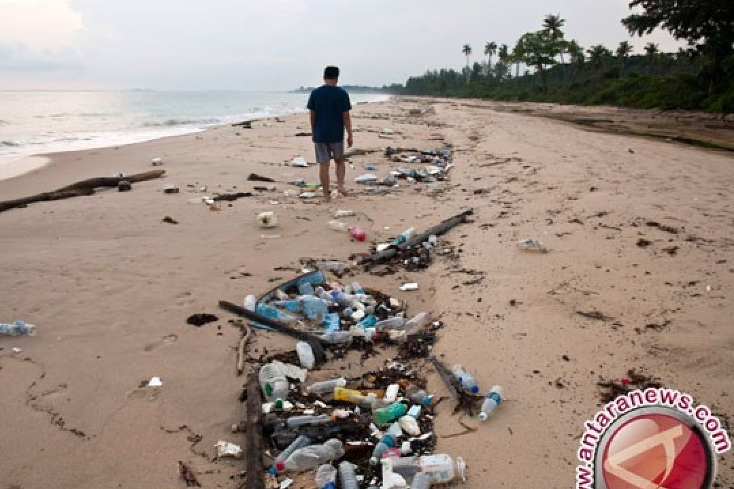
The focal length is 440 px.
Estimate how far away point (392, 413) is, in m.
2.625
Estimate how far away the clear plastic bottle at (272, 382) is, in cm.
288.9
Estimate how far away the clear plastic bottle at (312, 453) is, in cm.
232.8
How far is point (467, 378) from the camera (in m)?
2.824
